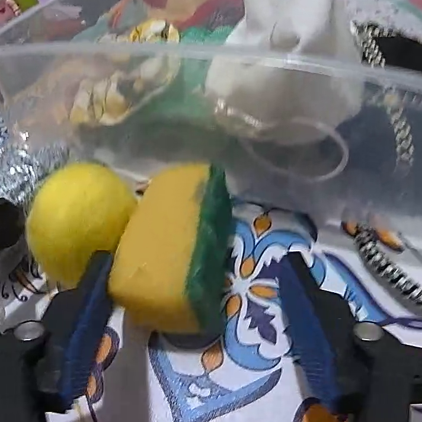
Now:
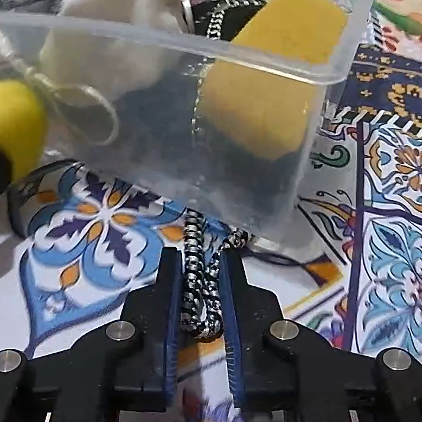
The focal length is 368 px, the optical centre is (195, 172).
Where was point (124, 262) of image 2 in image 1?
[271, 340]
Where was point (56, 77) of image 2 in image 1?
moved
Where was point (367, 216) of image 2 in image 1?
out of view
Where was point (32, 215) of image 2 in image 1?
hidden
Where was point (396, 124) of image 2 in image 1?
out of view
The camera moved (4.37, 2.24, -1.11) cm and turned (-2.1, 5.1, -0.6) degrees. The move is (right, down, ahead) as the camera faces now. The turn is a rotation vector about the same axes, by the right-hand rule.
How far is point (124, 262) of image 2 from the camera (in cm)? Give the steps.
Match in image 1: (271, 340)
Lens distortion: too large to triangulate
Depth by eye ~ 13.8 cm
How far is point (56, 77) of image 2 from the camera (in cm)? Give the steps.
Match in image 1: it moved, so can't triangulate
Depth by eye ~ 13.0 cm
